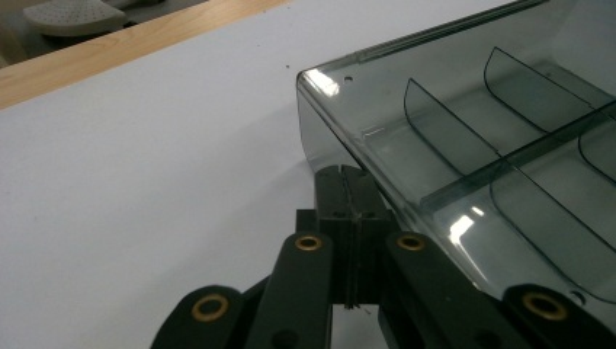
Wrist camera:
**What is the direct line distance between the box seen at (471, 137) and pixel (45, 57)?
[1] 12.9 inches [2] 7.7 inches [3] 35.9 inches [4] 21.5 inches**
[1]

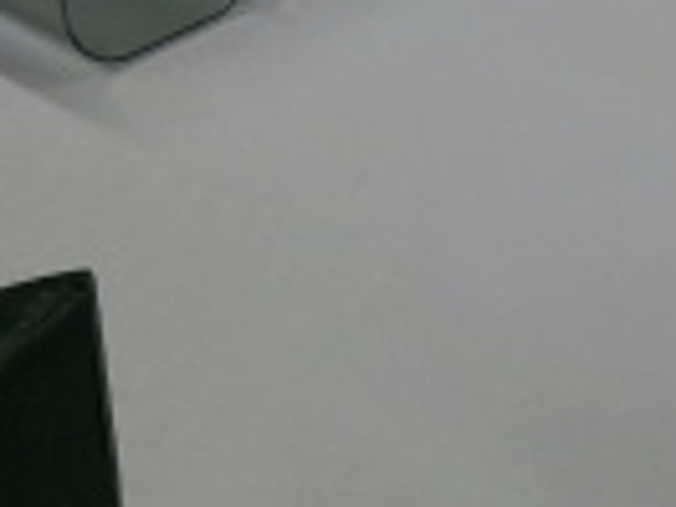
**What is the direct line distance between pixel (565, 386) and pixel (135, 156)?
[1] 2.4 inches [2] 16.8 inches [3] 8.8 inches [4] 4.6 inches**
[4]

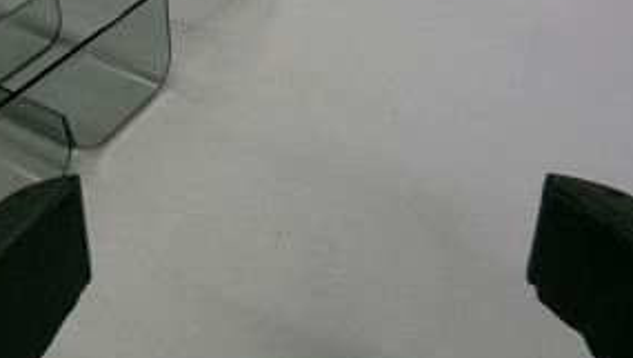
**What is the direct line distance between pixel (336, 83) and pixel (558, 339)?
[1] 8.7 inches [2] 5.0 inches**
[2]

